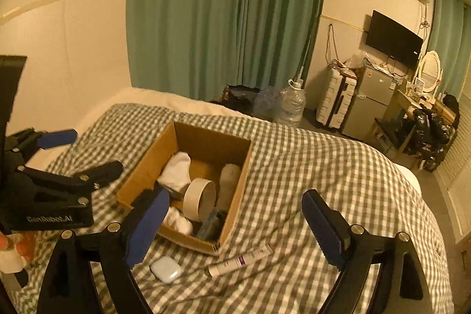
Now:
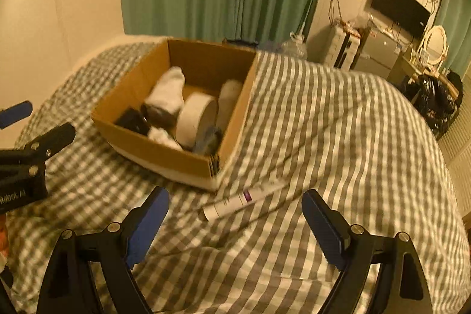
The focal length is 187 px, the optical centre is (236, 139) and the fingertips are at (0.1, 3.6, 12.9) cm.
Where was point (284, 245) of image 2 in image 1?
[266, 297]
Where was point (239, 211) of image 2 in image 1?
[235, 271]
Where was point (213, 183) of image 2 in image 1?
[216, 252]
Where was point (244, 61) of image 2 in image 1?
[242, 147]
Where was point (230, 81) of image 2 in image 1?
[230, 165]
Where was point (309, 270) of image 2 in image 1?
[283, 313]
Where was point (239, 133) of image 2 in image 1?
[237, 209]
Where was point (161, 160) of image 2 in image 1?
[174, 237]
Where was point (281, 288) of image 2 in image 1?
out of view
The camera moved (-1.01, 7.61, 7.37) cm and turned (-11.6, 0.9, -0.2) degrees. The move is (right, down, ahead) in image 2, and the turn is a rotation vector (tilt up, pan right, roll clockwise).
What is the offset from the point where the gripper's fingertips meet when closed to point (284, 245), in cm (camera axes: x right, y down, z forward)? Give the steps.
Same point in image 1: (266, 297)
Lens distortion: too large to triangulate
Depth by eye ≈ 16.8 cm
Right of the camera ≈ 5.1 cm
Down from the camera ≈ 11.2 cm
Offset = (right, down, depth) − fingertips = (5.1, 11.2, 16.8) − (0.1, 3.6, 12.9) = (5.0, 7.6, 3.9) cm
If I closed now, would that point be between the fingertips? no
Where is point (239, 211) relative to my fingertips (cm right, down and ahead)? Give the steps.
Same point in image 1: (235, 271)
Lens distortion: too large to triangulate
Depth by eye ≈ 22.9 cm
Right of the camera ≈ 0.4 cm
Down from the camera ≈ 9.5 cm
Offset = (right, down, depth) − fingertips = (0.4, 9.5, 22.9) − (0.1, 3.6, 12.9) = (0.3, 5.9, 10.0) cm
If I closed now, would that point be between the fingertips? no
